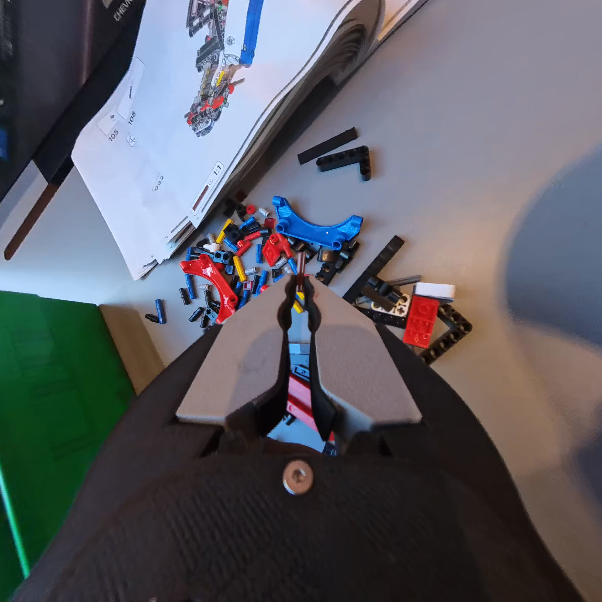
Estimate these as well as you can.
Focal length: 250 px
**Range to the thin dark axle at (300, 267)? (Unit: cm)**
14.7 cm

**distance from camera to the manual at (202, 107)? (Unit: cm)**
21.2 cm

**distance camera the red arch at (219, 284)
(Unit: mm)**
215 mm

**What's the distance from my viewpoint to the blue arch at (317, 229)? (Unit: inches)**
7.7 in

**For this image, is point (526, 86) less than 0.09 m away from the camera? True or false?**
false

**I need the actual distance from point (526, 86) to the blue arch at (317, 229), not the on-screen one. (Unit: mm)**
159 mm

